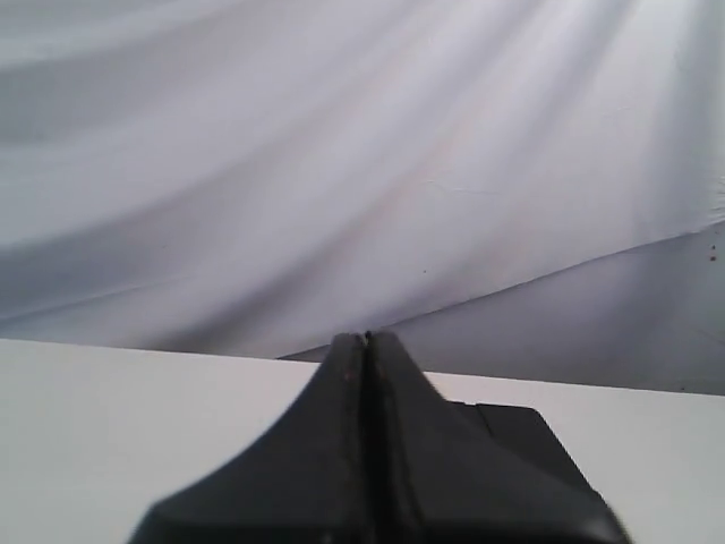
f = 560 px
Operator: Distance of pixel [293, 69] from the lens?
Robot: 32.4 inches
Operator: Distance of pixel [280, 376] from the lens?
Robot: 26.6 inches
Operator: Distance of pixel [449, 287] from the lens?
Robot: 37.7 inches
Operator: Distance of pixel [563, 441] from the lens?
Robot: 23.5 inches
